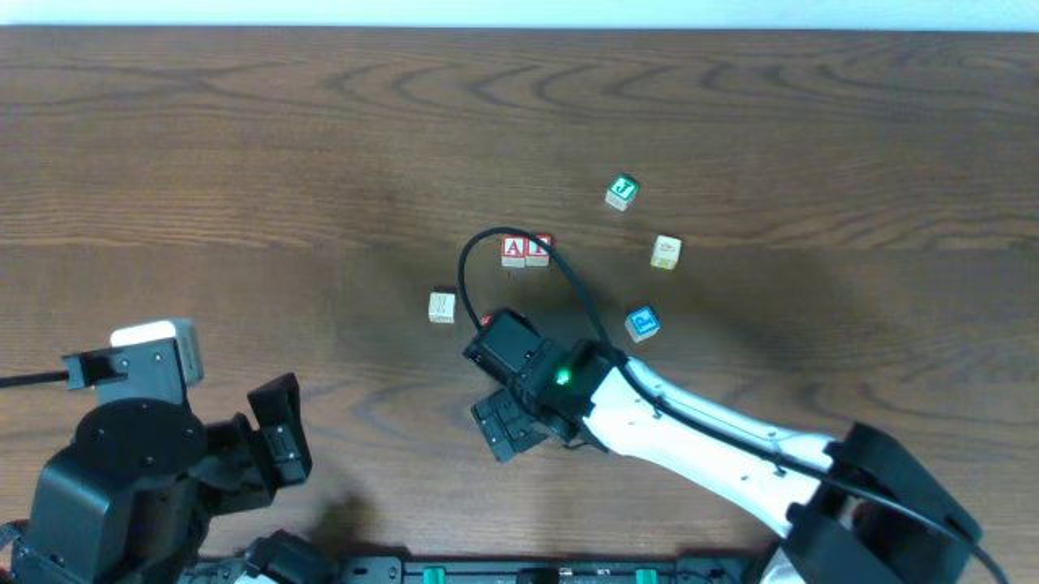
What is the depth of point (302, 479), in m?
0.486
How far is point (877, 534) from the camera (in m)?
0.460
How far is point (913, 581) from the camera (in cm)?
43.6
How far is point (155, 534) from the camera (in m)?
0.345
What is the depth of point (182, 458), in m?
0.342
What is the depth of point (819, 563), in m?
0.408
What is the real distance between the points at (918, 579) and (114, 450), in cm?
44.1
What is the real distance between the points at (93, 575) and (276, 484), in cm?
16.7
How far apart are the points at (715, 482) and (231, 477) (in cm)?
31.0
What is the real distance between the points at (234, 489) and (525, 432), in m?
0.339
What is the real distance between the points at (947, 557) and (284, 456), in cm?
41.2
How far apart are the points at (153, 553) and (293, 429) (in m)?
0.130
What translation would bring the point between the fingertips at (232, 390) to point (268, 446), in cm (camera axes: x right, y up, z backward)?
5.1, -2.7, 7.3
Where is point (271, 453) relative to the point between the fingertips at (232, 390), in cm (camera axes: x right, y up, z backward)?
5.2, -3.1, 7.1
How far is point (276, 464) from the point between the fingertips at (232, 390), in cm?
9.5
